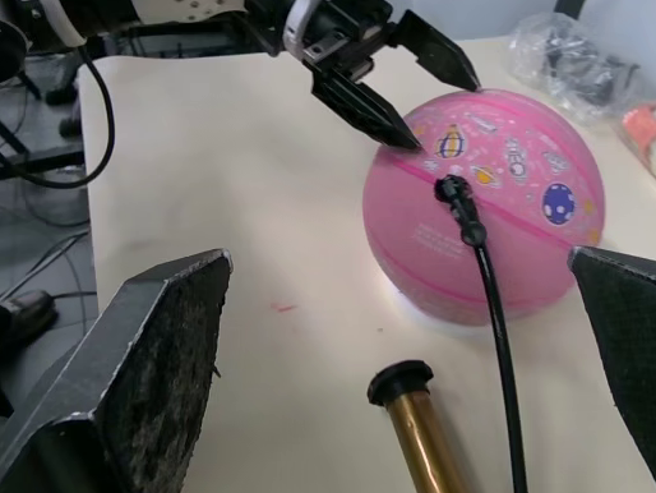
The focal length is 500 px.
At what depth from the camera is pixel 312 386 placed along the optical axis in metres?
0.338

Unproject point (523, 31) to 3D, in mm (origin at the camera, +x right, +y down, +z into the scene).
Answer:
(313, -344, 770)

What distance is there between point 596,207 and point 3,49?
0.373 metres

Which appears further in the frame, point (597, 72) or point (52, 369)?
point (597, 72)

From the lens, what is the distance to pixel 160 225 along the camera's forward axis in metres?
0.449

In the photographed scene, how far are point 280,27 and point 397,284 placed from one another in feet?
0.618

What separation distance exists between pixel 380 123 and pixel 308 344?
0.164m

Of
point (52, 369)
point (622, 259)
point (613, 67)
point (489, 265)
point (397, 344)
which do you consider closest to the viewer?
point (52, 369)

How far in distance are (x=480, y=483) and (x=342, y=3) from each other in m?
0.297

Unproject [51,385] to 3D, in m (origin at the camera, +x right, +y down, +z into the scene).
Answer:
(-0.033, 0.016, 0.060)

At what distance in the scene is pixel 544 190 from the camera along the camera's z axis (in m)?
0.287

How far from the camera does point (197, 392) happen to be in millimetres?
82

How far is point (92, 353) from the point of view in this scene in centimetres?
6.3

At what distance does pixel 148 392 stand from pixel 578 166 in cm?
29.5

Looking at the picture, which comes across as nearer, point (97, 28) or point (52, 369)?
point (52, 369)

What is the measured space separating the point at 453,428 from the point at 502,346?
0.270 feet

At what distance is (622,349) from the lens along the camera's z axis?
0.082m

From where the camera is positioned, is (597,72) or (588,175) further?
(597,72)

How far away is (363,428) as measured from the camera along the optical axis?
0.316m

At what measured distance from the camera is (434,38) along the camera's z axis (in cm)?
33.2

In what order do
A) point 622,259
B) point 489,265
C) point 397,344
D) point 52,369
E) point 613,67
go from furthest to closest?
point 613,67 > point 397,344 > point 489,265 > point 622,259 > point 52,369

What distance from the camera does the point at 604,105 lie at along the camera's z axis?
0.636 metres

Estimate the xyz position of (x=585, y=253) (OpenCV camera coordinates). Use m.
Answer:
(0.050, 0.001, 0.095)
